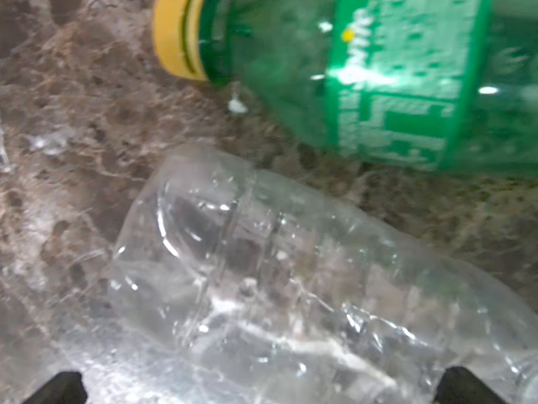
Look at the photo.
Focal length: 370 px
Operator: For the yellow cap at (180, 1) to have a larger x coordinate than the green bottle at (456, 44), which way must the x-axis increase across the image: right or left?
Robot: left
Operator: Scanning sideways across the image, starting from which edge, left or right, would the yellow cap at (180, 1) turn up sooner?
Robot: left
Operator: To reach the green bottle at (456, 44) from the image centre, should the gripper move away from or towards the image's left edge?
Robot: away from
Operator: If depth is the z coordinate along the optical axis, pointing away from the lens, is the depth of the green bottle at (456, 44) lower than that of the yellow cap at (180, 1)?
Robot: yes
